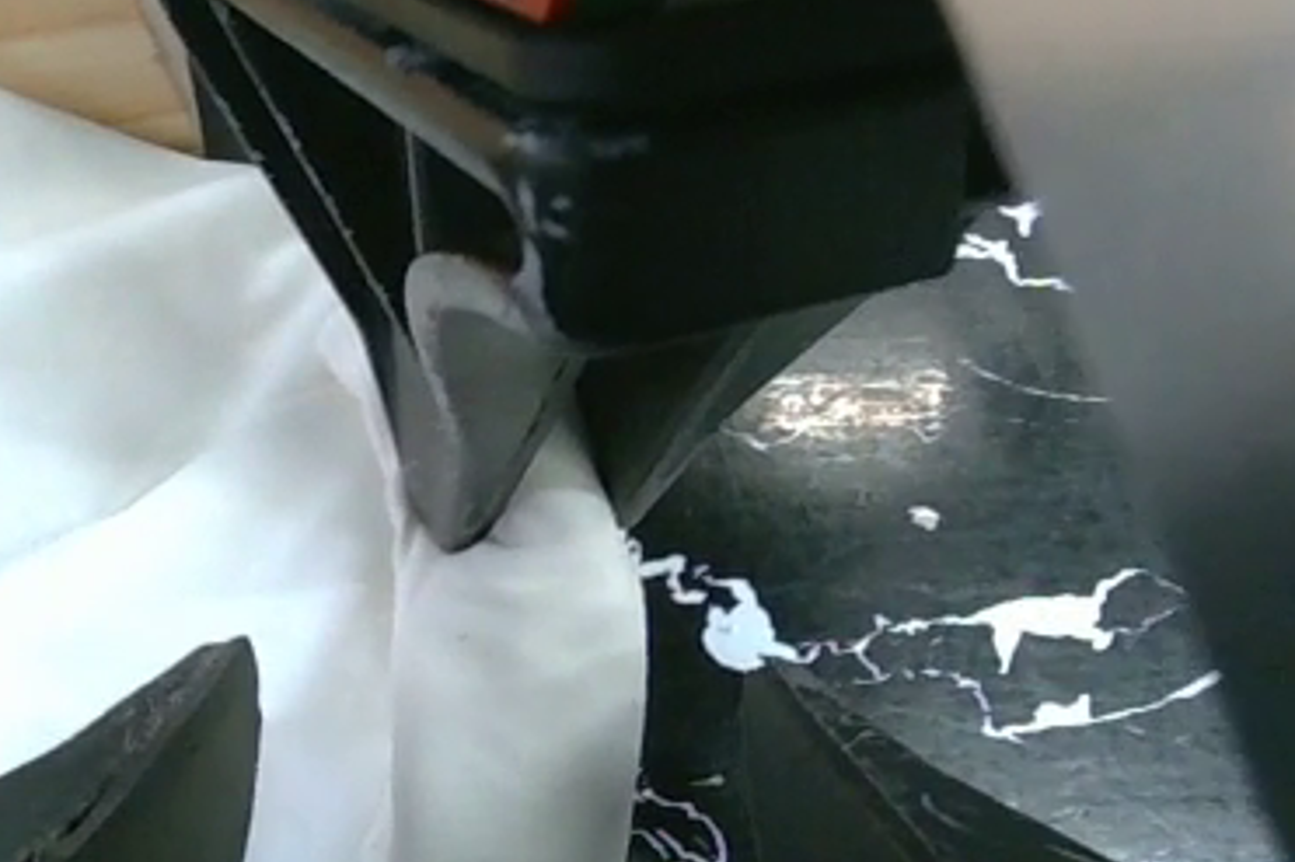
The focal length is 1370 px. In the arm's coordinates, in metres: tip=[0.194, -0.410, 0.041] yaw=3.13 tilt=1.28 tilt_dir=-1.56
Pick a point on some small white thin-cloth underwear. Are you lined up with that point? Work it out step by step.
Small white thin-cloth underwear: at (137, 525)
Where the gripper would land if lowered straight down: (507, 677)
Error right in the image ≈ -0.051 m
Error up in the image ≈ 0.026 m
Image right, in the arm's axes = (cos(yaw), sin(yaw)) = (cos(3.13), sin(3.13)) = (-1.000, 0.012)
Image up, in the arm's axes = (-sin(yaw), cos(yaw)) = (-0.012, -1.000)
Move = error right × image right + error up × image up = -0.051 × (-1.000, 0.012) + 0.026 × (-0.012, -1.000) = (0.051, -0.027) m
Target = tip + move = (0.194, -0.410) + (0.051, -0.027) = (0.245, -0.437) m
Length of the move = √(0.051² + (-0.027)²) = 0.058 m
Lined up (within 0.02 m)? 0.058 ≥ 0.02, so no
